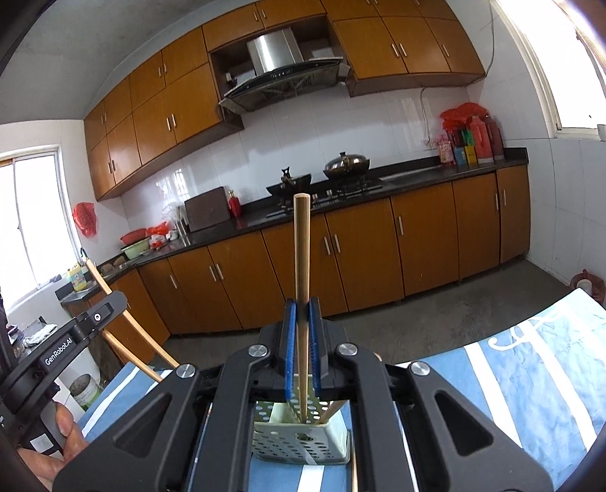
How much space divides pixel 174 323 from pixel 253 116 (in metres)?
1.827

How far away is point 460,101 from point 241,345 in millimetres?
2663

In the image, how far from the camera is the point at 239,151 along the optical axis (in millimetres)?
1768

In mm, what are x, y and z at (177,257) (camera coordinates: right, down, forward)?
(-867, 82, 1462)

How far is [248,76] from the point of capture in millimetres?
1531

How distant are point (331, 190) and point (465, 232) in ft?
3.000

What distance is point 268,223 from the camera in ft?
4.355

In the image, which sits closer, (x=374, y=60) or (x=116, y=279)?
(x=374, y=60)

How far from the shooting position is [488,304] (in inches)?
42.05

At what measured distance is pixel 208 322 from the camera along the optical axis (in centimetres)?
162.1

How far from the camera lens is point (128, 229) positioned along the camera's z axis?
208.9 cm

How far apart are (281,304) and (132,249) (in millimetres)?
1547

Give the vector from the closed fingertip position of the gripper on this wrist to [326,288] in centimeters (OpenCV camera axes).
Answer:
(14.4, 22.7, 130.2)

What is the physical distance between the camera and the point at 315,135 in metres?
1.668

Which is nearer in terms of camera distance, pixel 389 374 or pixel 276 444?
pixel 389 374

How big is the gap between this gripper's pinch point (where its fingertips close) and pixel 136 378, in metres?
0.616

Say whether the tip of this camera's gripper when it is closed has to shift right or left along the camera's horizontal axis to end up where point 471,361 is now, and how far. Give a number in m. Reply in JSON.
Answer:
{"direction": "right", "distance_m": 0.275}

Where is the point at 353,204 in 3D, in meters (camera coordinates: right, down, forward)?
(0.279, -0.225, 1.248)

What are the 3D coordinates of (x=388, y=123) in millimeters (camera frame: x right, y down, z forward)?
(669, -962, 1572)

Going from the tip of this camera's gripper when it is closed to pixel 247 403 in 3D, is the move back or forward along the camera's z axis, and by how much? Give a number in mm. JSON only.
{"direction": "back", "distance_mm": 74}

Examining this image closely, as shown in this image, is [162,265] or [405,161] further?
[405,161]

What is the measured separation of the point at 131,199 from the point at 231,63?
1714mm

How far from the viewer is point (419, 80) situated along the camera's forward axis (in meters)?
1.252

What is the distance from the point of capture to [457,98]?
139.4 cm

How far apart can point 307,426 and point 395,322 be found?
4.302ft

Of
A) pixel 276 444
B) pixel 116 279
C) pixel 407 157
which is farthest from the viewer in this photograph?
pixel 407 157

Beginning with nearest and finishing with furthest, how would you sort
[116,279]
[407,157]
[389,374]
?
[389,374]
[116,279]
[407,157]
